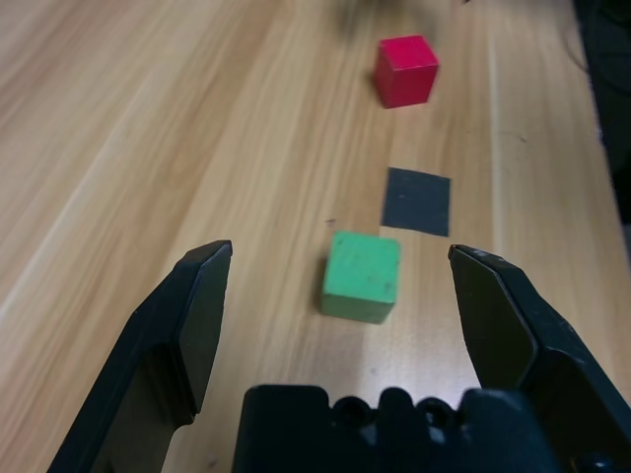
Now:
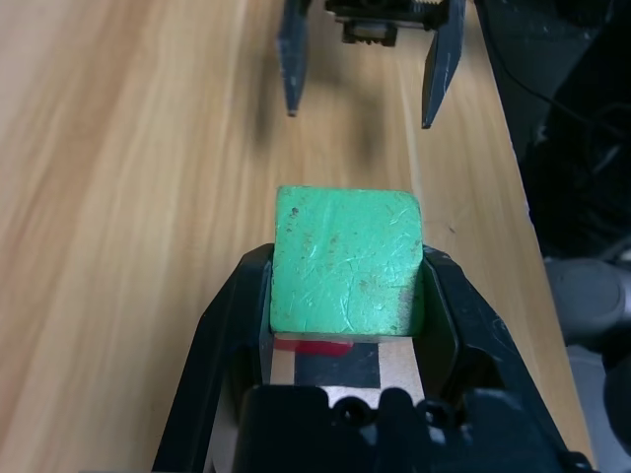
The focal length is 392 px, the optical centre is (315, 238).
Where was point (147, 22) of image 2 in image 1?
out of view
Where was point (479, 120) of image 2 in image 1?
[559, 63]
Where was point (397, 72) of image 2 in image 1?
[486, 26]
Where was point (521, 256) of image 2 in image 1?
[586, 165]
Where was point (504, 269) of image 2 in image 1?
[568, 172]
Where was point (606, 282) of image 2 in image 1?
out of view
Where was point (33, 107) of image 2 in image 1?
[209, 38]
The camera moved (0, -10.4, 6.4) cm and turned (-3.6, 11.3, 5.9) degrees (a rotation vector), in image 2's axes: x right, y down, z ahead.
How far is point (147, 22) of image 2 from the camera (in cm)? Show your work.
In image 1: out of view, so can't triangulate
Depth ~ 29.7 cm
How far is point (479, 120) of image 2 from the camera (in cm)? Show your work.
In image 1: (559, 63)
Lens distortion: small
Without the rotation = (559, 63) rotated by (3.6, -11.3, -5.9) degrees = (449, 31)
Shift in y = 31 - 120 = -89 px
Pixels from centre = 31 - 238 = -207 px
Depth = (focal length * move down - pixels from centre * move ahead) / shift = (392 * (-10.4) - (-207) * 6.4) / (-89) = (-4076.8 - (-1324.8)) / (-89) = -2752 / (-89) = 30.9 cm
